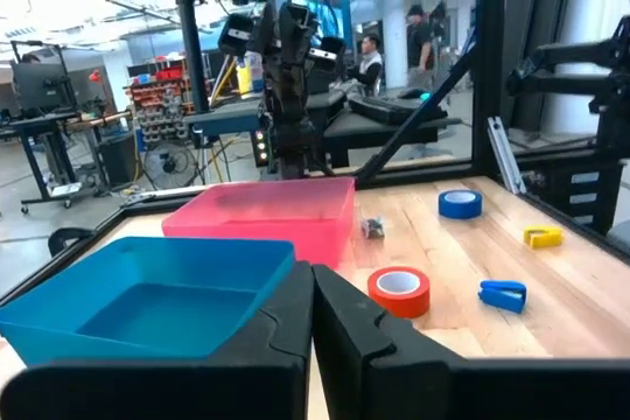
Query: Gripper needs to face the blue stapler. What's the shift across and up/down? No need to be exact.
Result: Shift it 0.20 meters to the right and 0.14 meters down.
Query: Is the fingertip distance to the red tape roll shorter than 0.1 meters? True or false?
Result: False.
Query: Estimate how much forward motion is left before the fingertips draw even with the blue stapler. No need to be exact.
Result: 0.21 meters from the fingertips.
